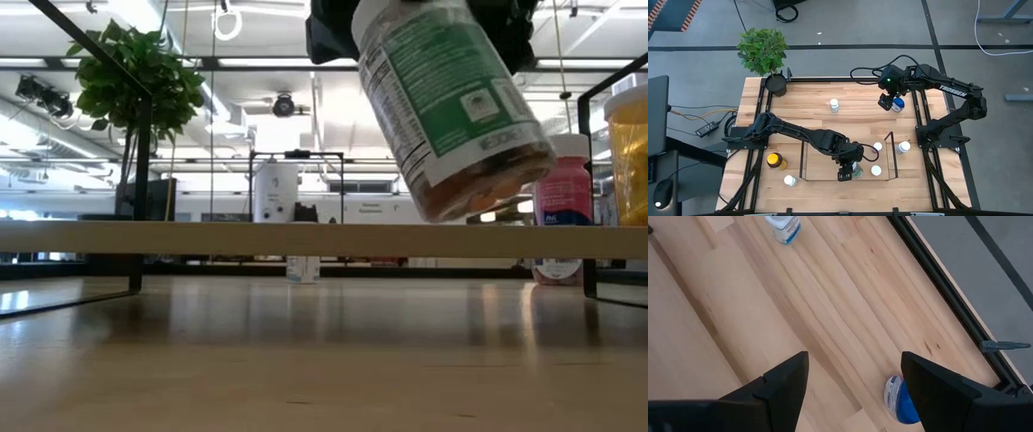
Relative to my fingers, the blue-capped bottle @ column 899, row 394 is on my right.
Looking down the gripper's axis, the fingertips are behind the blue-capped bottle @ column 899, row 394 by 141 millimetres.
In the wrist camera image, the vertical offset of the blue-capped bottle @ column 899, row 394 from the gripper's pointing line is 143 millimetres down.
